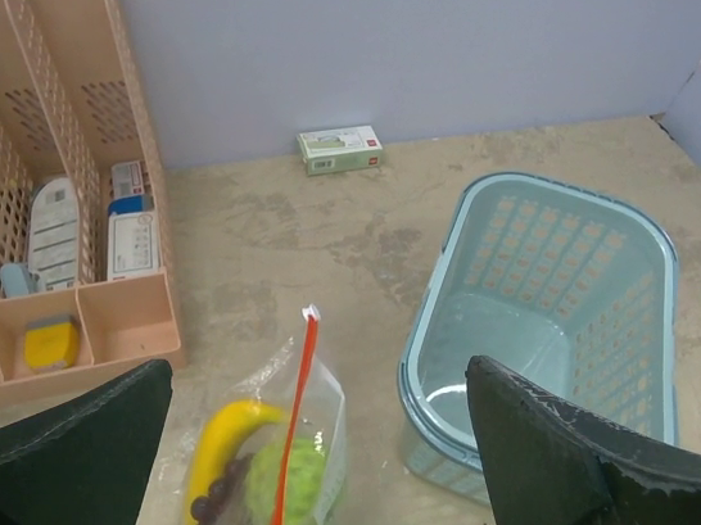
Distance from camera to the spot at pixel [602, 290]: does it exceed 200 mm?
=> yep
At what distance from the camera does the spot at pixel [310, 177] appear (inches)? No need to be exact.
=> 28 in
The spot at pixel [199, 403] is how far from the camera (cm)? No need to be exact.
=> 50 cm
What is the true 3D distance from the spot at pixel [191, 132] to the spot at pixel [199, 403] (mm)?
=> 369 mm
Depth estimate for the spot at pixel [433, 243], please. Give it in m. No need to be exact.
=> 0.66 m
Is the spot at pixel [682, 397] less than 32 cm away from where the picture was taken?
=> nope
